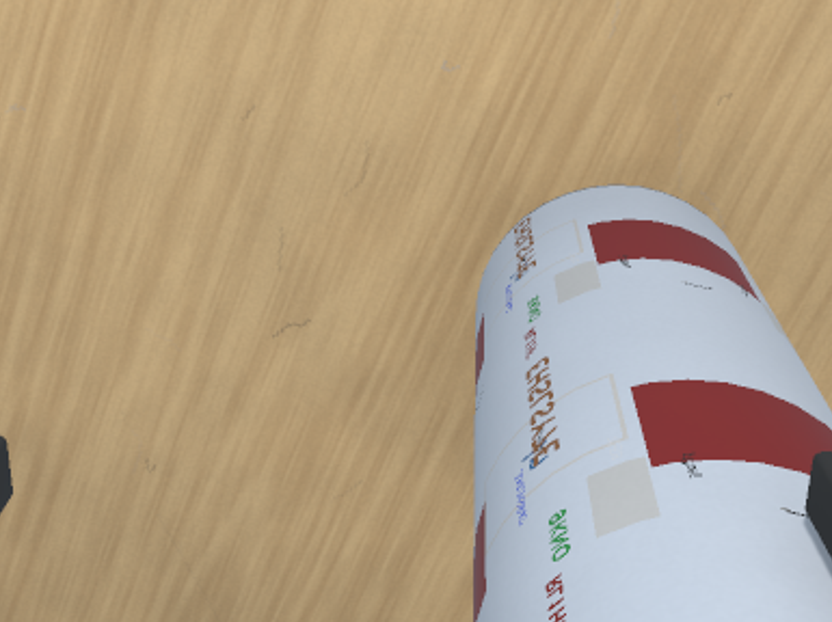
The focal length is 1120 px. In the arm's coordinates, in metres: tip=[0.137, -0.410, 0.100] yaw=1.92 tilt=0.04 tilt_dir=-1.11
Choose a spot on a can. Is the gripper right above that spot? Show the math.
Can: at (655, 499)
Going straight down, the gripper lands at: (443, 148)
Gap right in the image ≈ 0.025 m
Gap up in the image ≈ -0.006 m
Image right, in the arm's axes = (cos(yaw), sin(yaw)) = (cos(1.92), sin(1.92)) = (-0.342, 0.940)
Image up, in the arm's axes = (-sin(yaw), cos(yaw)) = (-0.940, -0.342)
Move = gap right · image right + gap up · image up = 0.025 · (-0.342, 0.940) + (-0.006) · (-0.940, -0.342) = (-0.003, 0.026) m
New position = tip + move = (0.137, -0.410) + (-0.003, 0.026) = (0.134, -0.384) m
Distance to move = √((-0.003)² + 0.026²) = 0.026 m
Lined up (within 0.02 m)? 0.026 ≥ 0.02, so no
